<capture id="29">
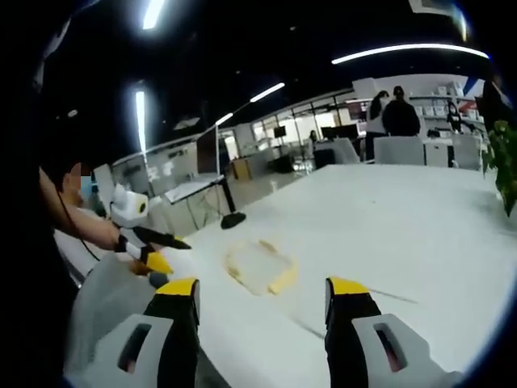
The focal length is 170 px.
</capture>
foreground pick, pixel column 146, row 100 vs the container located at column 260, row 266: The container located at column 260, row 266
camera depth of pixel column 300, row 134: 5.18m
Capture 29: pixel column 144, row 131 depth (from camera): 3.66m
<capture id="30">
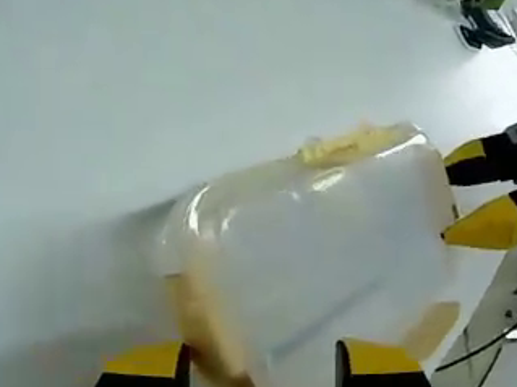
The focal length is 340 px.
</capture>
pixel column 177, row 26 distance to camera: 0.20m
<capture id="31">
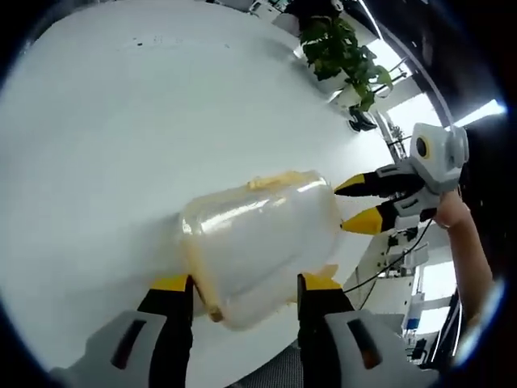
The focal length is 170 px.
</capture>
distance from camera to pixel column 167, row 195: 0.17m
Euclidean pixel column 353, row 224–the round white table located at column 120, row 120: 0.30m
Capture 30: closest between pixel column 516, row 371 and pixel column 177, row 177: Pixel column 177, row 177
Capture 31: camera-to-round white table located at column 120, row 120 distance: 0.15m
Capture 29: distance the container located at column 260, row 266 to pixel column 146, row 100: 3.97m
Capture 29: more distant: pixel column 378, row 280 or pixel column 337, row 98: Pixel column 337, row 98
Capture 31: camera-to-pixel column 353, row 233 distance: 0.35m
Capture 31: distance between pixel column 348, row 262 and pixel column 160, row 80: 0.49m
